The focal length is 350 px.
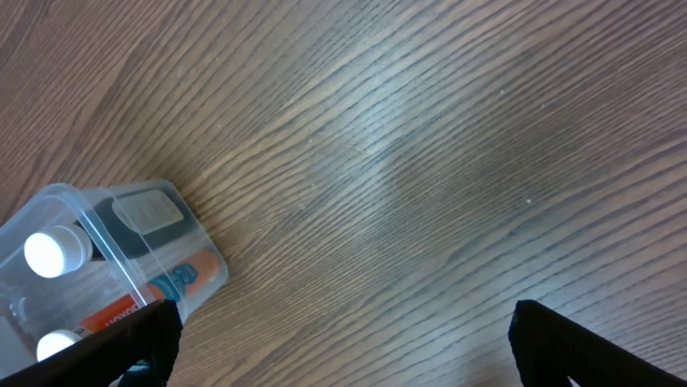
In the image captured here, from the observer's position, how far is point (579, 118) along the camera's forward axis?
0.223m

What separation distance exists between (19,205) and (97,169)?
0.400 feet

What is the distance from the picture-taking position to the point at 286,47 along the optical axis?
0.261 metres

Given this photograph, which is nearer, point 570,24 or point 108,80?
point 570,24

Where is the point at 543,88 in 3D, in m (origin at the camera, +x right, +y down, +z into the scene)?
(0.132, -0.067, 0.224)

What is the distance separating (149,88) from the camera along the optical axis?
0.299 metres

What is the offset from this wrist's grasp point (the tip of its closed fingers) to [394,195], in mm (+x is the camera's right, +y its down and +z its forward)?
(41, -33, 170)

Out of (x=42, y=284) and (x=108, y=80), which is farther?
(x=42, y=284)

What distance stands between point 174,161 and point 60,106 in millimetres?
132

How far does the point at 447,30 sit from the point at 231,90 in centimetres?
16.9

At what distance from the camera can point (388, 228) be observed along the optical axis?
271 millimetres

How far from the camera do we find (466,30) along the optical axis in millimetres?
228

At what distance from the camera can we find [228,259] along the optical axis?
0.317 metres

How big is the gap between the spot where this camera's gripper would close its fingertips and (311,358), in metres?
0.252

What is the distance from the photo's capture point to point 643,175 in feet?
0.723

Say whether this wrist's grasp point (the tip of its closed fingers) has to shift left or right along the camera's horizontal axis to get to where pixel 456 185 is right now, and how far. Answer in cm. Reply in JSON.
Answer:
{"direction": "right", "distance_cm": 8.4}

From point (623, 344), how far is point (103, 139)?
0.458 metres

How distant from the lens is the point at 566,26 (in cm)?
21.4

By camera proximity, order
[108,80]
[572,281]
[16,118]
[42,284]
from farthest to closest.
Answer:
[42,284], [16,118], [108,80], [572,281]

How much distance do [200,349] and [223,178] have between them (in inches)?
7.18

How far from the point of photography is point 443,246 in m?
0.263

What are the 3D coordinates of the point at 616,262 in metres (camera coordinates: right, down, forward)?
(0.188, 0.048, 0.235)

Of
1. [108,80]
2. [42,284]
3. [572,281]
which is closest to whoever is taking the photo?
[572,281]

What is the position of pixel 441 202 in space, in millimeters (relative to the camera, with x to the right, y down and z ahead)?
(75, 8, 257)

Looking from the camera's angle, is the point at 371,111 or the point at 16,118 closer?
the point at 371,111

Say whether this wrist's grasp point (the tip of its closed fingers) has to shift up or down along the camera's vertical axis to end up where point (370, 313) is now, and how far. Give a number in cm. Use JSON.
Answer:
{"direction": "down", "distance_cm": 6.6}

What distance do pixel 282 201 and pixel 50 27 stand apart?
26.6 centimetres
